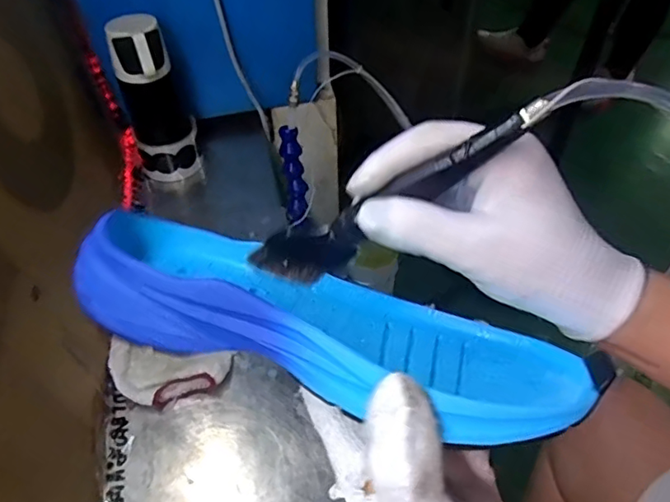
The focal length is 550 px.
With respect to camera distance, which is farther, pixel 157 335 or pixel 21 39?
pixel 21 39

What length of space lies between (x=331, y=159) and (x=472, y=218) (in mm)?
726

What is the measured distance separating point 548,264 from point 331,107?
0.67 m

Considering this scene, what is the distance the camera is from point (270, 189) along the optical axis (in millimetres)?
739

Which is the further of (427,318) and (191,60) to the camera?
(191,60)

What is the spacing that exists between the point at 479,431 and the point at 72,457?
1.197ft

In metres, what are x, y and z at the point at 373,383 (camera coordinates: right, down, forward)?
(0.015, 0.053, 0.217)

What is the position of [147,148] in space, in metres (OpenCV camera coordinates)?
(-0.241, -0.131, 0.703)

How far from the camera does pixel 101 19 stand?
66.3 centimetres

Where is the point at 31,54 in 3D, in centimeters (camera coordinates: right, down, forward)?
(-29.1, -18.9, 52.7)

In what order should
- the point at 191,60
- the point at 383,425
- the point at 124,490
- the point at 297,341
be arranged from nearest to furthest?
the point at 383,425
the point at 297,341
the point at 124,490
the point at 191,60

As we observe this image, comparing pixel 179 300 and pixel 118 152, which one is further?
pixel 118 152

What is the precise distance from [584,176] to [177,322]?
2119 millimetres

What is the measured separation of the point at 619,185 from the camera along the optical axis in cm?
202.6

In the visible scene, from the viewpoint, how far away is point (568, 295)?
0.24 metres

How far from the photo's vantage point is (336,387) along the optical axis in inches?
8.85

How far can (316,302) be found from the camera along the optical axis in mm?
285

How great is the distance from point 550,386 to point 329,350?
9.7 cm

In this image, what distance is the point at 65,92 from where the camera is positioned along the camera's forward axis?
59.5cm

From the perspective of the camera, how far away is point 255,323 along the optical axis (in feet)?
0.77

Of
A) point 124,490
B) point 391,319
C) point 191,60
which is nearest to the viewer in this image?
point 391,319

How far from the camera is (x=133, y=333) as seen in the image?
237mm

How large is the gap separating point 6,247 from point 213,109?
16.88 inches
